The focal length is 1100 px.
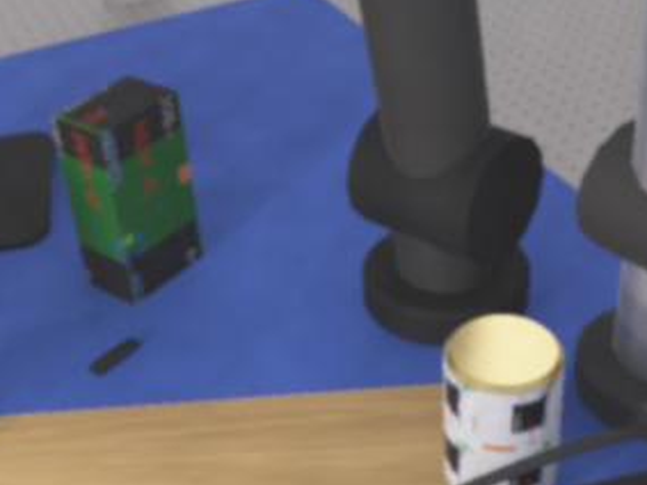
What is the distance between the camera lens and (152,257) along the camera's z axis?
93.6 centimetres

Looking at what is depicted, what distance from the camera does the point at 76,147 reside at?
2.865 ft

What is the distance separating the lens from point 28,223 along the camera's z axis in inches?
40.98

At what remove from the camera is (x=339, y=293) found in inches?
36.80

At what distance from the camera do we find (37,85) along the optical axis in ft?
4.301

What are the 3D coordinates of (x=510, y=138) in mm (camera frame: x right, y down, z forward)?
(135, -75, 801)

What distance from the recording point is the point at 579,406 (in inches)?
31.75

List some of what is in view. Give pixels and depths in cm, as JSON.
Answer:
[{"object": "can", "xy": [501, 406], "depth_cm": 67.1}]

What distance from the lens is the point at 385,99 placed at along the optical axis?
0.778 meters

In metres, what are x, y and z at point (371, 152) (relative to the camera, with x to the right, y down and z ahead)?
(0.036, -0.069, 0.837)

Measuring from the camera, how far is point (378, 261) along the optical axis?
0.909 m
